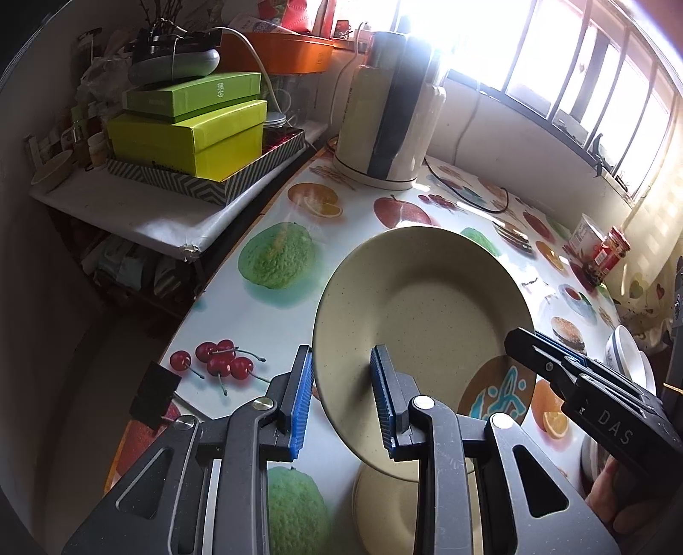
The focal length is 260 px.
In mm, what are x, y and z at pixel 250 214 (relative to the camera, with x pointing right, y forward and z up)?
(-119, 328, 96)

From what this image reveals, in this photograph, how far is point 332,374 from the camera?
111 millimetres

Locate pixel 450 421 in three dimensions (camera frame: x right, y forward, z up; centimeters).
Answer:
(3.3, 6.6, -4.1)

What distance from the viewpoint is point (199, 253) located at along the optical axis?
257 millimetres

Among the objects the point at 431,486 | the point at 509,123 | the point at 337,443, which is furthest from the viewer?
the point at 509,123

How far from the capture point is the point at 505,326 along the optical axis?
0.475 feet

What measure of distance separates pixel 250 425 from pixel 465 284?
0.471 feet

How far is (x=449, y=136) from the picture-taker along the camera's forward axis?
1.648 ft

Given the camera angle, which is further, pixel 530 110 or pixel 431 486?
pixel 530 110

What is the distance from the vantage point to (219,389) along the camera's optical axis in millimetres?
167

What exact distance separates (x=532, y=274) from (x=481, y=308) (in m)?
0.274

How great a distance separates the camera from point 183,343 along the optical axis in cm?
18.1

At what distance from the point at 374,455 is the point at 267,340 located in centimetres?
12.9

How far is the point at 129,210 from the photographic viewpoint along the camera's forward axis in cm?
26.5

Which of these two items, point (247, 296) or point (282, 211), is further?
point (282, 211)

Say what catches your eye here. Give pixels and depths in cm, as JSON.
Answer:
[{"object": "plate", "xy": [421, 316], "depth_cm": 14.1}, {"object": "worktop", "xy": [273, 316], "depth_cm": 21.2}]

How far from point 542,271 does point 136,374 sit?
1086 mm

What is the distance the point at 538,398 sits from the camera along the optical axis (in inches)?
7.77
